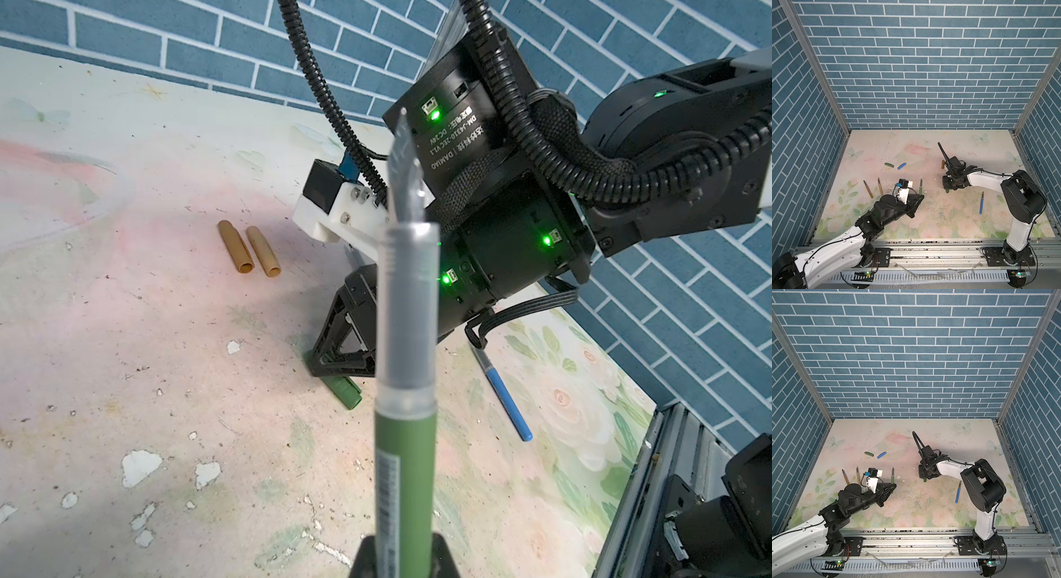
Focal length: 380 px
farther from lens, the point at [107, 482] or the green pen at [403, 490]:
The point at [107, 482].
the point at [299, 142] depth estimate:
59.9 centimetres.
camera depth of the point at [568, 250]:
18.8 centimetres.
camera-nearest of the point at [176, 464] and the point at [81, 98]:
The point at [176, 464].
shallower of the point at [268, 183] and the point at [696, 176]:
The point at [696, 176].
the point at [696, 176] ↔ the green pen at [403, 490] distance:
15.6 centimetres.
